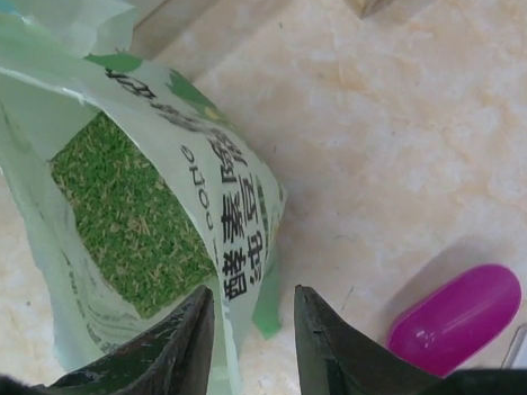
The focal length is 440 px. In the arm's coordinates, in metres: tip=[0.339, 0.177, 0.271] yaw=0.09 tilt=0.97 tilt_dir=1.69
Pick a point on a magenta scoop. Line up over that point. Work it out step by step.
Magenta scoop: pixel (465, 314)
Where the gripper would land: (263, 288)
Error right in the picture ≈ 0.159 m
Error up in the picture ≈ -0.022 m
Picture right, in the arm's axes = (cos(yaw), sin(yaw)) = (cos(0.09), sin(0.09)) = (0.996, 0.090)
Picture up, in the arm's axes = (-sin(yaw), cos(yaw)) = (-0.090, 0.996)
Move = error right × picture right + error up × picture up = 0.159 × (0.996, 0.090) + (-0.022) × (-0.090, 0.996) = (0.160, -0.008) m
Target = tip + move = (0.339, 0.177) + (0.160, -0.008) = (0.499, 0.169) m
Length of the move = √(0.160² + (-0.008)²) = 0.160 m
Lined up already (within 0.02 m)? 0.160 ≥ 0.02, so no
